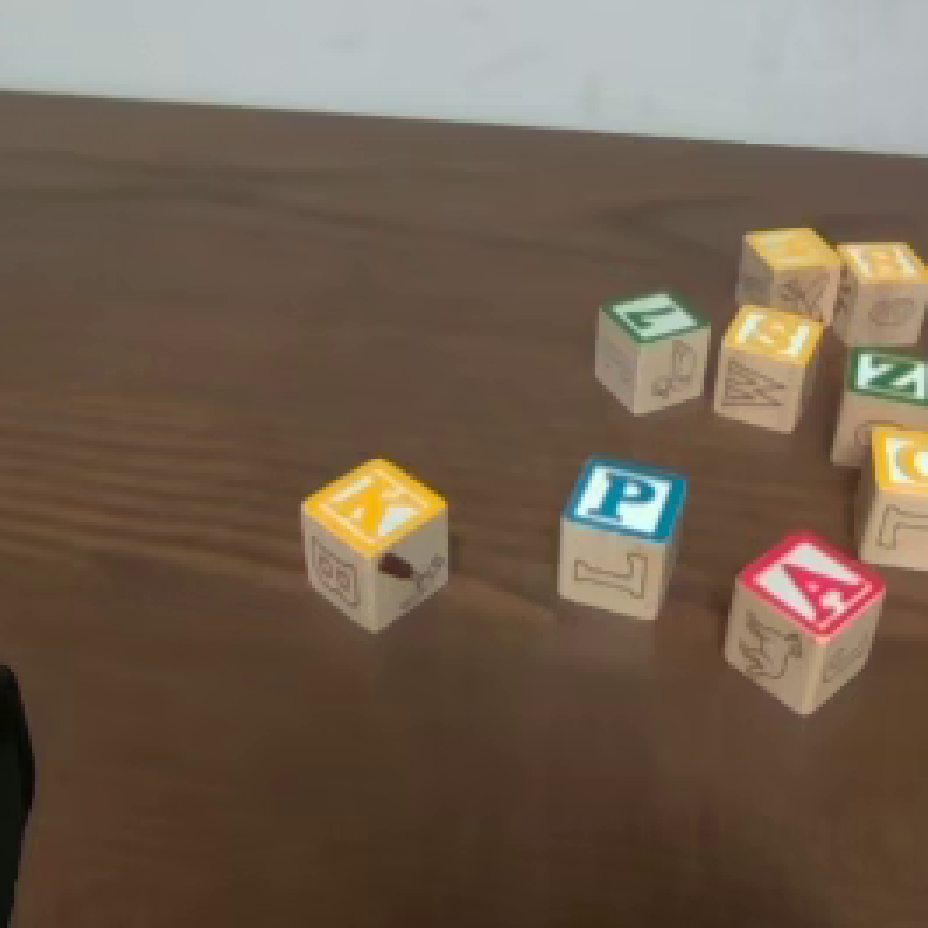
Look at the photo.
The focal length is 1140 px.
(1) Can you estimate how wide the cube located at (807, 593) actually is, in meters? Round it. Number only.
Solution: 0.04
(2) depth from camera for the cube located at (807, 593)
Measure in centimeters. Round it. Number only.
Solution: 29
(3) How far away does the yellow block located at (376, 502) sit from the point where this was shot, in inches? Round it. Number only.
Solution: 12
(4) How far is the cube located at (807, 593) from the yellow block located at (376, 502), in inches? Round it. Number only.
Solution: 5
